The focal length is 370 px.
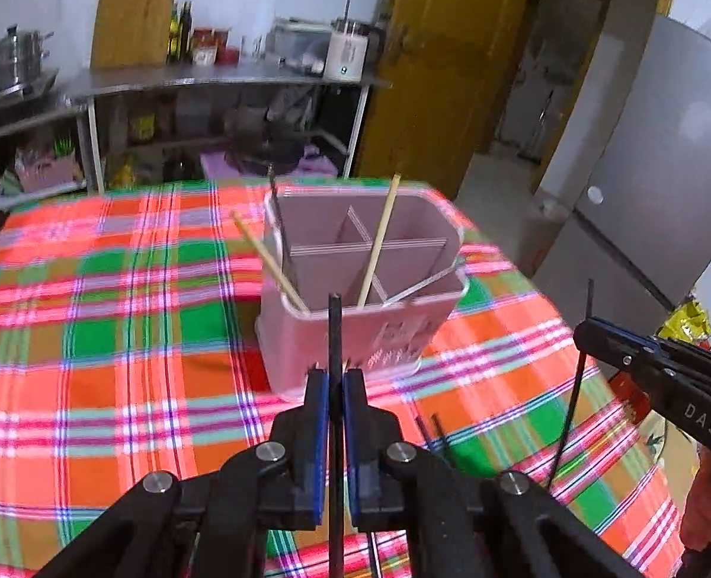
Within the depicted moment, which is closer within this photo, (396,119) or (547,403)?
(547,403)

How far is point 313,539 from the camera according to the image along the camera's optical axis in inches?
8.41

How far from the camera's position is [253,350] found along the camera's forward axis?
1.043ft

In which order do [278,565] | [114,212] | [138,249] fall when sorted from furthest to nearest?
[114,212] > [138,249] > [278,565]

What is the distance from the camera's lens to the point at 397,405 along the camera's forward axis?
1.021 ft

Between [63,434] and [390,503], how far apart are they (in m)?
0.282

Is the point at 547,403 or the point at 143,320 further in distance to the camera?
the point at 547,403

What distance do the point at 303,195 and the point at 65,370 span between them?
261 mm

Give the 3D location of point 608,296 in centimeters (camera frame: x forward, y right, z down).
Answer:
(97.6, 82.1, 2.5)

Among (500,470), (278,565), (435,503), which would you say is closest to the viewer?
(435,503)

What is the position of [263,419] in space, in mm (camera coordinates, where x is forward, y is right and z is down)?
(272, -73, 105)

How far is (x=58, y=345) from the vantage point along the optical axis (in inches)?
9.98

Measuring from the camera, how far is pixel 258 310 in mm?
347

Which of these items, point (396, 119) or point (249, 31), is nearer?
point (249, 31)

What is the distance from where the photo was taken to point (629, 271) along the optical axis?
2.957 feet

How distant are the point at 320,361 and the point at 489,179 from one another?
9.564ft

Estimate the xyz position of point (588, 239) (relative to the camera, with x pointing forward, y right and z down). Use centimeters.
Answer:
(101.4, 76.6, -16.0)

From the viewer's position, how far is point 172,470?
0.220 metres

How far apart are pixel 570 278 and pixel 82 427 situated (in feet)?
4.321

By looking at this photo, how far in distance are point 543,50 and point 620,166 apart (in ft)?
9.779

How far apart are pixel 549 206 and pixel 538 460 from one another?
273.3cm

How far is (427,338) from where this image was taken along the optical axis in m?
0.316

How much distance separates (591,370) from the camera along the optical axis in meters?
0.383
